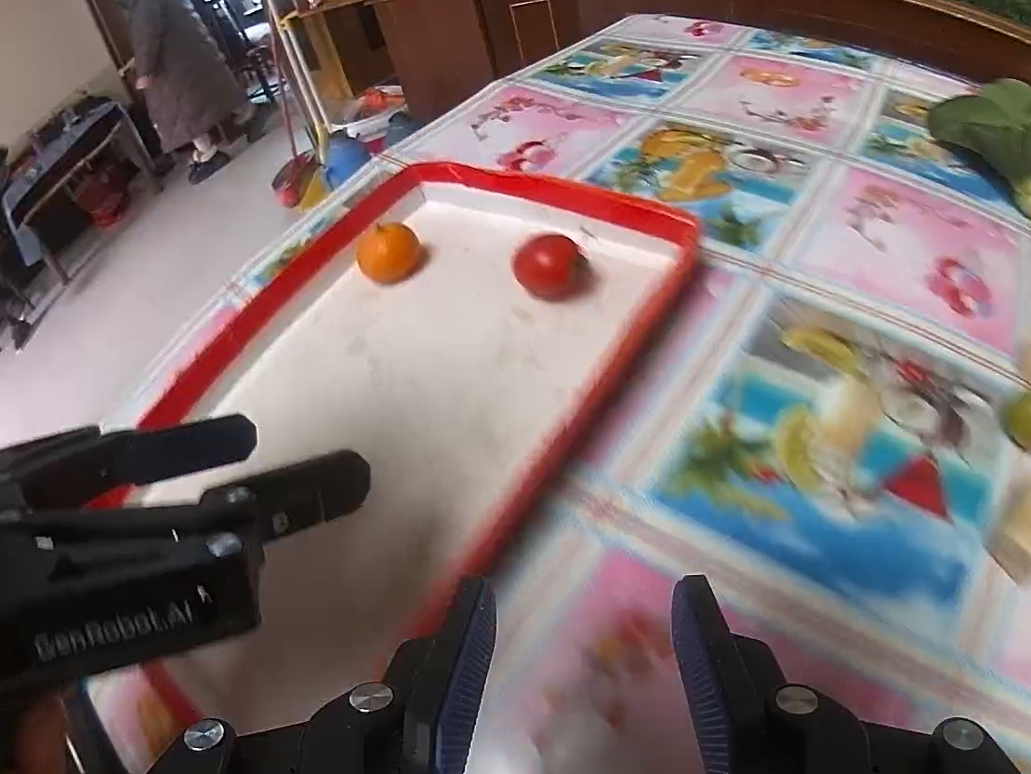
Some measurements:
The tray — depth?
24.7 centimeters

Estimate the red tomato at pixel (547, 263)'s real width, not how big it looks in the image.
3.2 centimeters

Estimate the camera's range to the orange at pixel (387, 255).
28.0 centimeters

